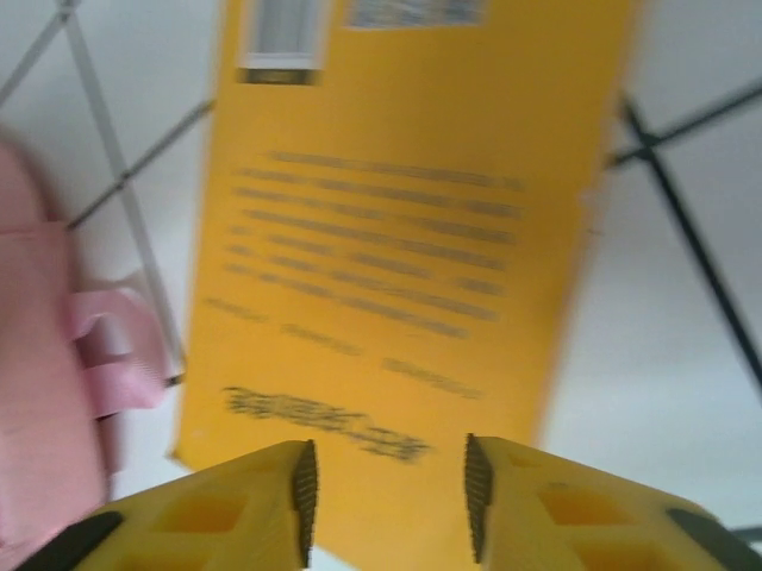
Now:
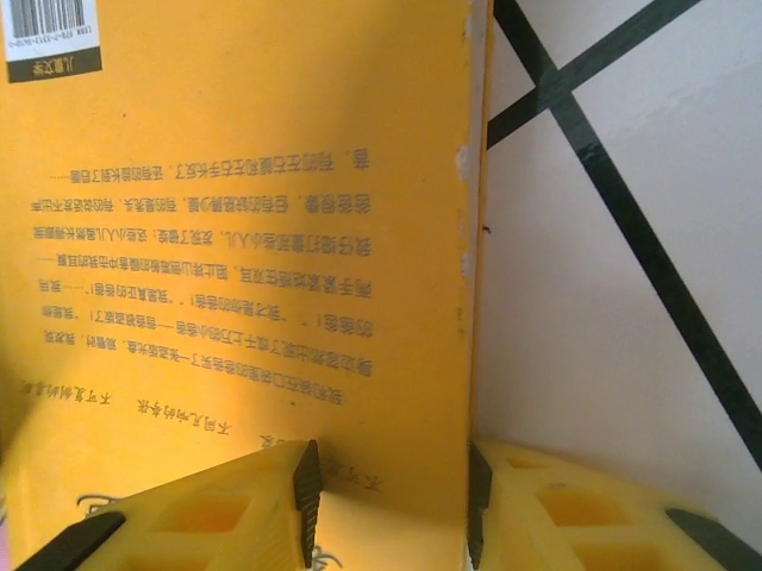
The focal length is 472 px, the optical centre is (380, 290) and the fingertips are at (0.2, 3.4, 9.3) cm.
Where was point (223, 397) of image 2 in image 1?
[359, 328]
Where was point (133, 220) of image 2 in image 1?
[317, 194]
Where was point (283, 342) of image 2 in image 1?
[421, 293]
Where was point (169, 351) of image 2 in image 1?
[322, 291]
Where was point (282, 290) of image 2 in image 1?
[428, 258]
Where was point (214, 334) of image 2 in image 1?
[360, 286]
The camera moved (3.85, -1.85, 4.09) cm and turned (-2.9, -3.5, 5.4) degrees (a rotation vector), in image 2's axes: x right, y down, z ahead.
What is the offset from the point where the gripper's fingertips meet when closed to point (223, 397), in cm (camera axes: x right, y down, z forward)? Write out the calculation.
Match in image 1: (359, 328)
Lens distortion: small
Without the rotation = (359, 328) rotated by (2.9, 3.5, -5.4) degrees = (390, 304)
Shift in x = 390 − 223 = 167 px
Pixels from centre = 390 − 380 = 10 px
Depth = (focal length × move right − pixels from centre × move ahead) / shift = (472 × 3.85 − 10 × 4.09) / 167 = (1817.2 − 40.9) / 167 = 1776.3 / 167 = 10.6 cm
Right of the camera = (x − centre x) × depth / focal length = (223 − 380) × 10.6 / 472 = -3.5 cm
Down from the camera = (y − centre y) × depth / focal length = (397 − 290) × 10.6 / 472 = 2.4 cm
From the fingertips = (right, down, depth) − fingertips = (-3.5, 2.4, 10.6) − (0.2, 3.4, 9.3) = (-3.7, -1.0, 1.3) cm
Between the fingers? no
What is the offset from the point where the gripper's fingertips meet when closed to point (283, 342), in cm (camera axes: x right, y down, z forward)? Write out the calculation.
Match in image 1: (421, 293)
Lens distortion: small
Without the rotation = (421, 293) rotated by (2.9, 3.5, -5.4) degrees = (449, 264)
Shift in x = 449 − 283 = 166 px
Pixels from centre = 449 − 380 = 69 px
Depth = (focal length × move right − pixels from centre × move ahead) / shift = (472 × 3.85 − 69 × 4.09) / 166 = (1817.2 − 282.21) / 166 = 1534.99 / 166 = 9.2 cm
Right of the camera = (x − centre x) × depth / focal length = (283 − 380) × 9.2 / 472 = -1.9 cm
Down from the camera = (y − centre y) × depth / focal length = (342 − 290) × 9.2 / 472 = 1.0 cm
From the fingertips = (right, down, depth) − fingertips = (-1.9, 1.0, 9.2) − (0.2, 3.4, 9.3) = (-2.1, -2.4, -0.1) cm
Between the fingers? no
